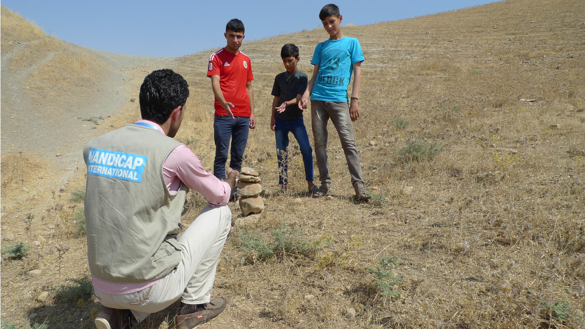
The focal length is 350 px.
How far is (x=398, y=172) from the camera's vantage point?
15.1 ft

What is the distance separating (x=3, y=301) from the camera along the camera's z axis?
2676 millimetres

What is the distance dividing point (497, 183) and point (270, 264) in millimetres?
2701

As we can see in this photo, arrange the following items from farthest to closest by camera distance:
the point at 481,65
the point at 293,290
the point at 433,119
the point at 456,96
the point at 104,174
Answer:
1. the point at 481,65
2. the point at 456,96
3. the point at 433,119
4. the point at 293,290
5. the point at 104,174

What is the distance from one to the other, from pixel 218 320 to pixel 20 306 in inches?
59.7

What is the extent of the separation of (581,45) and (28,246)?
19101 millimetres

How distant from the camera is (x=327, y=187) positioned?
4258 millimetres

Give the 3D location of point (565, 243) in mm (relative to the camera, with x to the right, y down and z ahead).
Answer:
(2095, 605, 2707)

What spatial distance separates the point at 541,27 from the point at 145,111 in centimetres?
2387

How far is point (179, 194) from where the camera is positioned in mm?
2016

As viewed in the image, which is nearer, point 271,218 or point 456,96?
point 271,218

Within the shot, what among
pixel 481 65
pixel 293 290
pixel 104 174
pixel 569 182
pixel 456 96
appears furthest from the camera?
pixel 481 65

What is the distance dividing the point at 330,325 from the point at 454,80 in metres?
11.2

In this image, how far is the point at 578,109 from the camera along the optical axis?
648 centimetres

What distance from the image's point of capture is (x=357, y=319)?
7.45 feet

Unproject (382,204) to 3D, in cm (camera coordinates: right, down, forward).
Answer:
(97, 43, 379)

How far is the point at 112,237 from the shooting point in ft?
5.90

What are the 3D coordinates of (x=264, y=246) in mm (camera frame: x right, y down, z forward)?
(-240, 697, 3014)

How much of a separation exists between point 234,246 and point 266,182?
1.88m

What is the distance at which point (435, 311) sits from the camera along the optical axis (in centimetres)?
216

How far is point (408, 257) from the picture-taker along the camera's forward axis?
2826 millimetres

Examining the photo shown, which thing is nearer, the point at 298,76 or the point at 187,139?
the point at 298,76

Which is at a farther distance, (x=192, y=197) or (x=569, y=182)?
(x=192, y=197)
